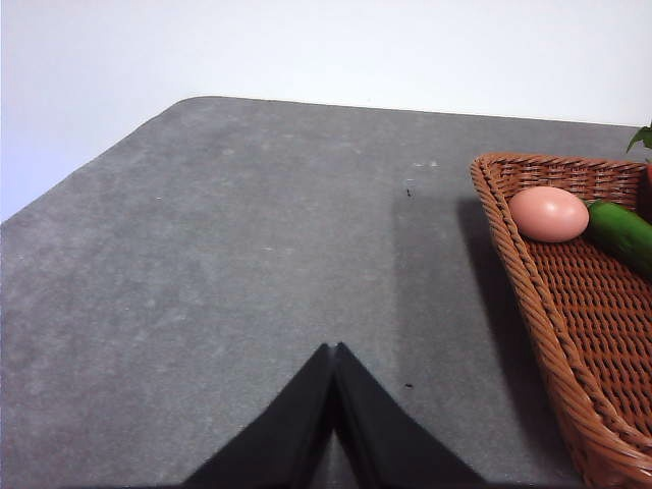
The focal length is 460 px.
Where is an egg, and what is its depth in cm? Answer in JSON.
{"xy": [548, 214], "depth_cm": 35.7}
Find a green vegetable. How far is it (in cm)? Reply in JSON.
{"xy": [616, 228], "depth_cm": 34.9}
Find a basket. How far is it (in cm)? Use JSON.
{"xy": [585, 305], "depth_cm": 31.4}
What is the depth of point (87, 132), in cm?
77.1
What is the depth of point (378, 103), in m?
0.702
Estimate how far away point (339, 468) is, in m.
0.224
